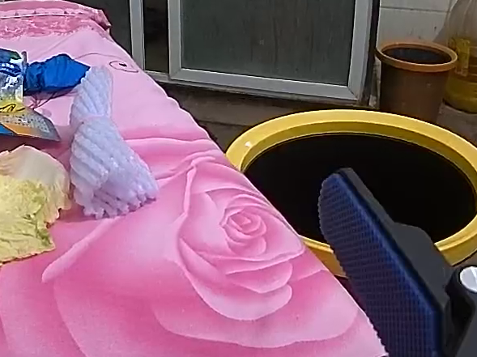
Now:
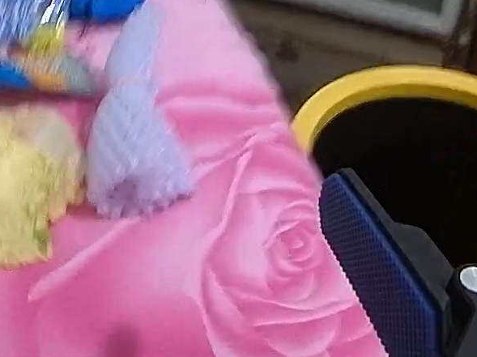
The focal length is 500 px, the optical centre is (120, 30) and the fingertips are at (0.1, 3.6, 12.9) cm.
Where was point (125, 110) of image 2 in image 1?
[98, 133]
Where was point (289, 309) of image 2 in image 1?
[251, 261]
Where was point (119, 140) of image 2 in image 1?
[99, 151]
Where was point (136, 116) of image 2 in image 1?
[108, 137]
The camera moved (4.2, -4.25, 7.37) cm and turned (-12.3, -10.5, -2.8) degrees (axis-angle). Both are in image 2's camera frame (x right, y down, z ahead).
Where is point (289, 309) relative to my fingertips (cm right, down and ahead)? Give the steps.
Same point in image 1: (251, 261)
Lens distortion: too large to triangulate
Depth by eye ≈ 18.7 cm
Right of the camera ≈ 7.5 cm
Down from the camera ≈ 12.4 cm
From the fingertips = (right, down, depth) - fingertips = (7.5, 12.4, 18.7) - (0.1, 3.6, 12.9) = (7.4, 8.8, 5.8) cm
Between the fingers? no
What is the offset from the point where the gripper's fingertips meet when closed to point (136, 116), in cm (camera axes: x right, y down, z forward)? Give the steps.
Same point in image 1: (108, 137)
Lens distortion: small
Corrected for the turn = (108, 137) rotated by (12.3, 10.5, 2.8) degrees = (197, 30)
Disparity in y = 30 - 116 = -86 px
Pixels from centre = 30 - 30 = 0 px
Depth = (focal length × move down - pixels from centre × move ahead) / disparity = (500 × (-4.25) - 0 × 7.37) / (-86) = (-2125 - 0) / (-86) = -2125 / (-86) = 24.7 cm
Right of the camera = (x - centre x) × depth / focal length = (136 - 120) × 24.7 / 500 = 0.8 cm
Down from the camera = (y - centre y) × depth / focal length = (116 - 30) × 24.7 / 500 = 4.2 cm
From the fingertips = (right, down, depth) - fingertips = (0.8, 4.2, 24.7) - (0.1, 3.6, 12.9) = (0.7, 0.6, 11.8) cm
Between the fingers? no
